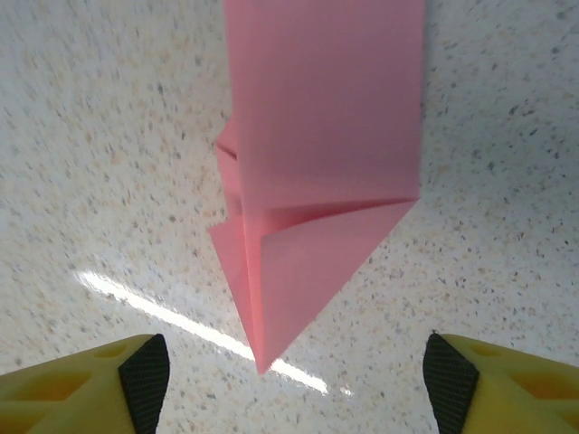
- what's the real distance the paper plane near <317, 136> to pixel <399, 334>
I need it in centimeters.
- 12.3 cm
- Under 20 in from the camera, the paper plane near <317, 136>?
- Yes
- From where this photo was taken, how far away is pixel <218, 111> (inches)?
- 7.9 in
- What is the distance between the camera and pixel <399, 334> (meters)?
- 0.205 m
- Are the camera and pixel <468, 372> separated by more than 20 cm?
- No
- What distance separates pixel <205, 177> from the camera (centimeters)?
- 20.4 cm
